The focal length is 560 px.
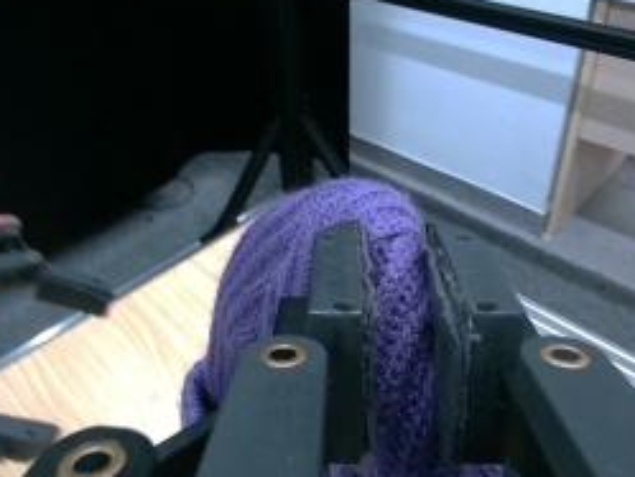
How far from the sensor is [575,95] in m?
1.302

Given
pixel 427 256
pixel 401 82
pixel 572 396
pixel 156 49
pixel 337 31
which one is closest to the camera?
pixel 572 396

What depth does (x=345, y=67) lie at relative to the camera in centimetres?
145.9

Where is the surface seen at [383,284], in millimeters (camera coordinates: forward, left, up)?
(103, -12, -9)

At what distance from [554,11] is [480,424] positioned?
138.8 centimetres

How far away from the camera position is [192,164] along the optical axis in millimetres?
2114

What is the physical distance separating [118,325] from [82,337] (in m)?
0.038

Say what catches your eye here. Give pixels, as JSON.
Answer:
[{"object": "beanie", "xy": [266, 274]}]

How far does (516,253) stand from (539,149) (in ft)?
0.956

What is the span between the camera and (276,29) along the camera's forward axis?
1.421 m

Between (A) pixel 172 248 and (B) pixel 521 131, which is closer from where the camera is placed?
(B) pixel 521 131

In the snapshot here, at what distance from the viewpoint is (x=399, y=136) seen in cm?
180.3

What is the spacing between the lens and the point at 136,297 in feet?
2.153

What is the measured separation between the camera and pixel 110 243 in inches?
69.86

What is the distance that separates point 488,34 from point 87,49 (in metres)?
1.023

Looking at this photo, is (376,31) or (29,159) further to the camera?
(376,31)

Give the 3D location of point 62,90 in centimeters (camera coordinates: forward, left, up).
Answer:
(144.2, 65.0, 37.9)

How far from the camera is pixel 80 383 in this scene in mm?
567
